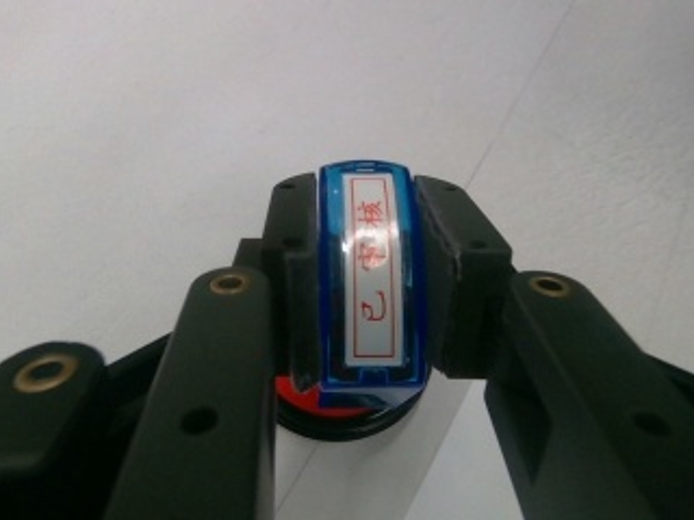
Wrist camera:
Tell me: the surface at <92, 202> or the surface at <57, 375>, which is nearer the camera?
A: the surface at <57, 375>
B: the surface at <92, 202>
A

Camera distance of the surface at <31, 133>?
A: 0.18 metres
B: 0.48 metres
C: 0.77 metres
D: 0.30 metres
A

Checking: how far is the surface at <471, 144> from my camera right now?
A: 0.43 metres
B: 0.22 metres
B

Does the surface at <575, 172> fall at a range of less than 0.09 metres from the camera?
A: Yes
B: No
B

From this vantage point, how far off is the surface at <296, 109>?
A: 0.11 metres
B: 0.06 metres
C: 0.21 metres
D: 0.03 metres
C

Could you estimate how far the surface at <317, 204> is from the camera?
A: 0.06 metres
B: 0.31 metres
C: 0.10 metres
D: 0.18 metres
C

